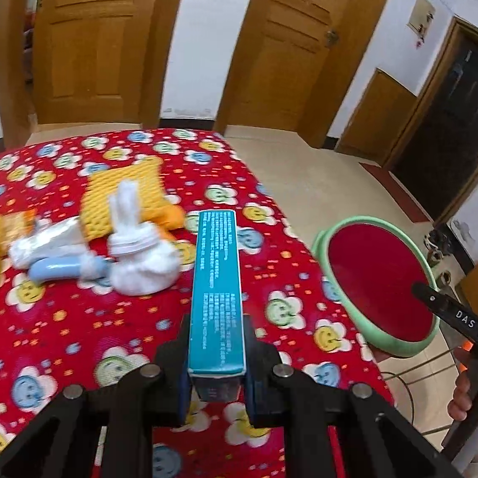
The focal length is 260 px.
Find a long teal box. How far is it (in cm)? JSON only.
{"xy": [217, 361], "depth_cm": 7.9}
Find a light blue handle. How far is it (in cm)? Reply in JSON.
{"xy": [50, 268], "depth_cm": 17.4}
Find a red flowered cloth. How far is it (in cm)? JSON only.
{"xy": [56, 346], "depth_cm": 15.6}
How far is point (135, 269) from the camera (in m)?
0.18
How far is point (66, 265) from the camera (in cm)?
17.9
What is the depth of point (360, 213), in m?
1.45
